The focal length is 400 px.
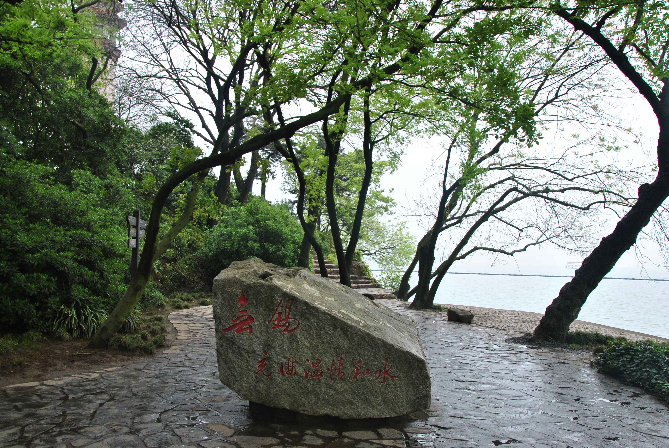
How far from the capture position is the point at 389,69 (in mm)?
5828

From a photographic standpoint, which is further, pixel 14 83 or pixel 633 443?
pixel 14 83

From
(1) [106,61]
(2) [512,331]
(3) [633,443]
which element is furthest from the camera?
(1) [106,61]

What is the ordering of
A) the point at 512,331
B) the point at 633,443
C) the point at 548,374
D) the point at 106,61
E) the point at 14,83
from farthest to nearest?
1. the point at 106,61
2. the point at 14,83
3. the point at 512,331
4. the point at 548,374
5. the point at 633,443

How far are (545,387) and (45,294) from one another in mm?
7508

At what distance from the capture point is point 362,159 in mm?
16859

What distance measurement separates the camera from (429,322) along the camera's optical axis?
1046cm

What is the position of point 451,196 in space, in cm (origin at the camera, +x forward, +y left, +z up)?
(1405, -413, 96)

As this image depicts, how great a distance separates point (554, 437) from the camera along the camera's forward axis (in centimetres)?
358

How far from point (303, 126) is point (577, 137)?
366 inches

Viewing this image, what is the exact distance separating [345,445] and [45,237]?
597 cm

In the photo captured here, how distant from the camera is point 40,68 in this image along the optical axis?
12227mm

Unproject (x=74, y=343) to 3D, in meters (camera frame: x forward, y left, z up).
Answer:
(6.24, 4.06, -1.86)

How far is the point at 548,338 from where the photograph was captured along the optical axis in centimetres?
821

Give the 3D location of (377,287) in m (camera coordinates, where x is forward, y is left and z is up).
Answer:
(17.83, -1.92, -2.83)

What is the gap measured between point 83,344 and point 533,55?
12050mm

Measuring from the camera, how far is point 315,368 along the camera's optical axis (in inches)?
147

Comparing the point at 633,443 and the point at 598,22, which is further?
the point at 598,22

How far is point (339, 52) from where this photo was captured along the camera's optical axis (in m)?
6.27

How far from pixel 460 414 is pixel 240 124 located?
11424mm

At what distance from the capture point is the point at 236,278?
3807 mm

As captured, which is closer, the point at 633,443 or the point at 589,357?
the point at 633,443

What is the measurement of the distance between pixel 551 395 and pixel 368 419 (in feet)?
8.15
